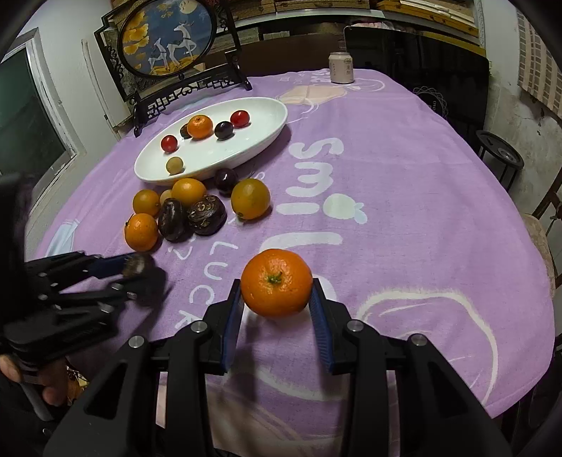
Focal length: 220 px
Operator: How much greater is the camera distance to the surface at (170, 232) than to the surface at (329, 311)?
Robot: About 104mm
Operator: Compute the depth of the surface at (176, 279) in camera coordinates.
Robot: About 175mm
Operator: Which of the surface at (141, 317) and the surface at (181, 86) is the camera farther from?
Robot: The surface at (181, 86)
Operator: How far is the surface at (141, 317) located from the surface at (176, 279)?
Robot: About 50mm
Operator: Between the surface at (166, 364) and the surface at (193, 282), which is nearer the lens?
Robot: The surface at (166, 364)
